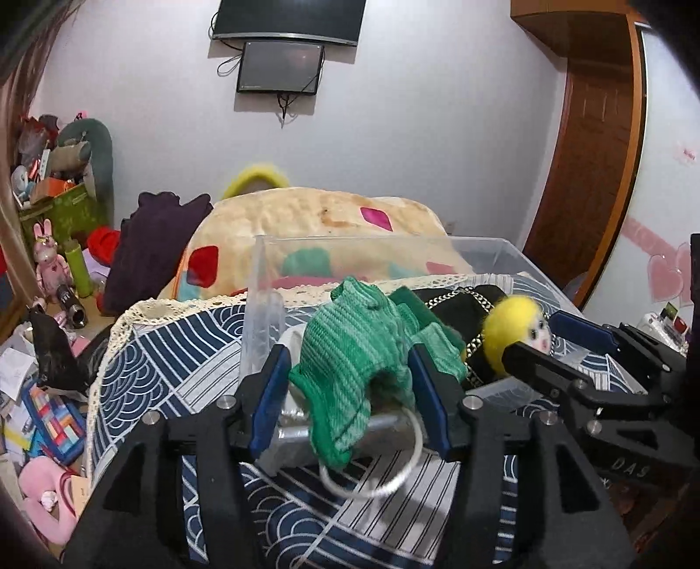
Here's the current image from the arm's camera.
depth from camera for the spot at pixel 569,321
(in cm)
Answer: 14.3 centimeters.
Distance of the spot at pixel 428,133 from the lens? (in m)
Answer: 1.392 meters.
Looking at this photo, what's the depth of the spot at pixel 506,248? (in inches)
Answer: 10.2 inches.
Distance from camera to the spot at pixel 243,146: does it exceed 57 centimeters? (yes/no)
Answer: Yes.
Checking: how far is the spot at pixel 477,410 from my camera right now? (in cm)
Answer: 6.7 centimeters.
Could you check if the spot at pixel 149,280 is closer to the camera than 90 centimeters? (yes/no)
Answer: Yes.
